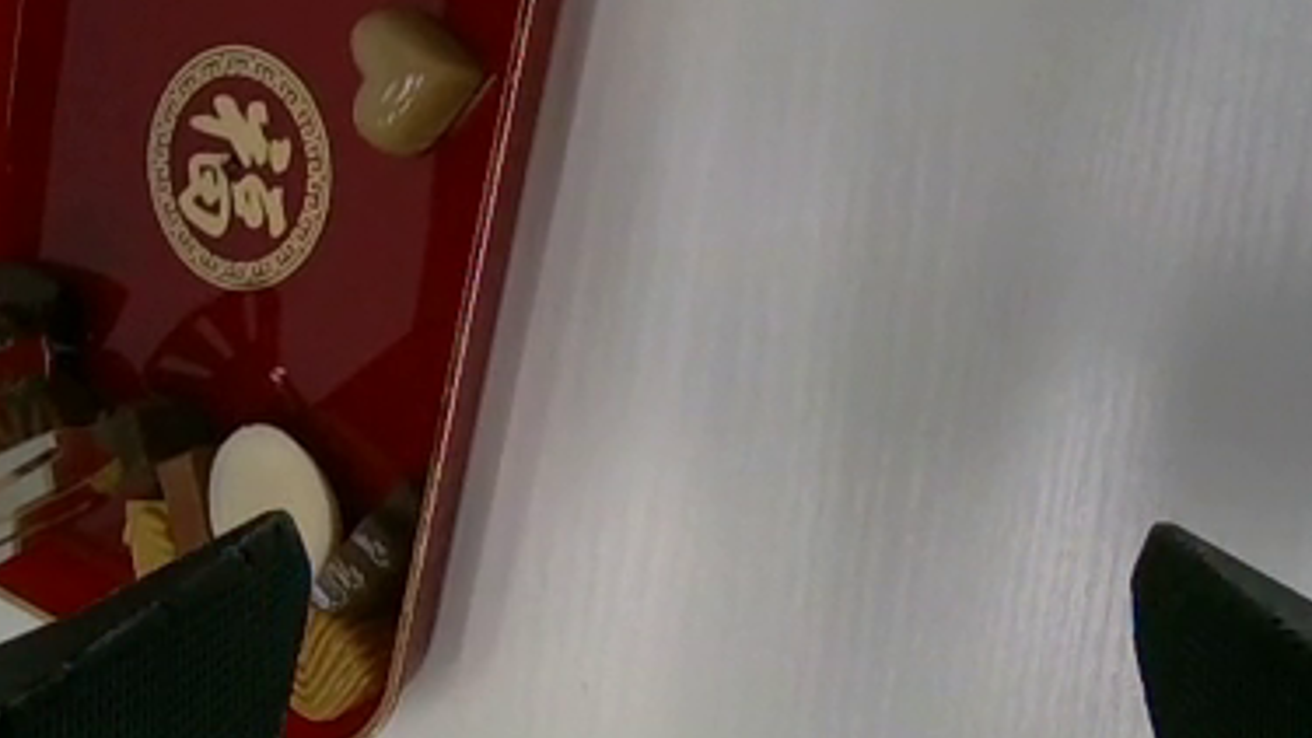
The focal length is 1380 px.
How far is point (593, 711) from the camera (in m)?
0.293
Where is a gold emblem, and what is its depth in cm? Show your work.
Pixel: (239, 152)
Edges: (239, 47), (239, 288)
Span in pixels = 288 − 47 = 241 px
Physical span ≈ 5.5 cm
Depth = focal length × physical span / span in pixels = 1380 × 5.5 / 241 = 31.5 cm
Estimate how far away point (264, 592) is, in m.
0.137
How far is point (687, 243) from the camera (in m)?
0.268
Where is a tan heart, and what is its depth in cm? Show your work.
Pixel: (421, 75)
Edges: (354, 32), (450, 128)
Span in pixels = √((450 − 354)² + (128 − 32)²) = 136 px
Physical span ≈ 2.8 cm
Depth = focal length × physical span / span in pixels = 1380 × 2.8 / 136 = 28.4 cm
